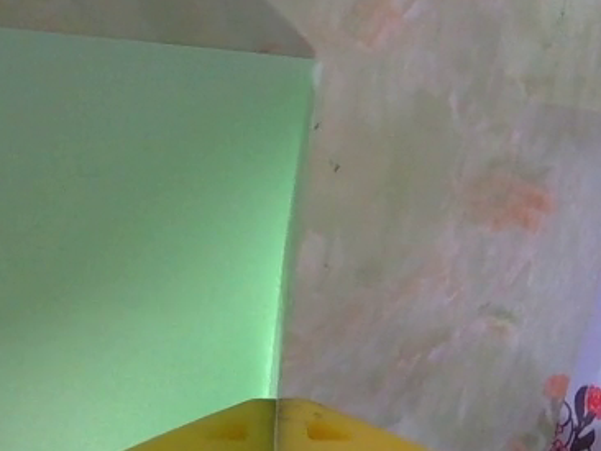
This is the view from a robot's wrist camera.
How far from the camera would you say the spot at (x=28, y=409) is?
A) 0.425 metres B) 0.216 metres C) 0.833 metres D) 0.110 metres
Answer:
D
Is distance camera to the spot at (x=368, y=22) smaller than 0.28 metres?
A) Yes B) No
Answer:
A
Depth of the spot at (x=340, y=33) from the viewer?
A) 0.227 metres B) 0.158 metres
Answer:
B
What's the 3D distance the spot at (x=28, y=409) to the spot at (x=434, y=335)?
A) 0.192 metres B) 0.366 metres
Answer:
A
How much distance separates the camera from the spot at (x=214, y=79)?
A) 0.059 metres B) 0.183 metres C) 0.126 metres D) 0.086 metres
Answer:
C
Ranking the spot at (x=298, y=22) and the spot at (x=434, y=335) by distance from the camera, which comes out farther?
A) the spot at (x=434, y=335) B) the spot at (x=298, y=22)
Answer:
A
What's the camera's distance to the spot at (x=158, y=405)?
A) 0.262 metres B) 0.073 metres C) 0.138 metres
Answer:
C
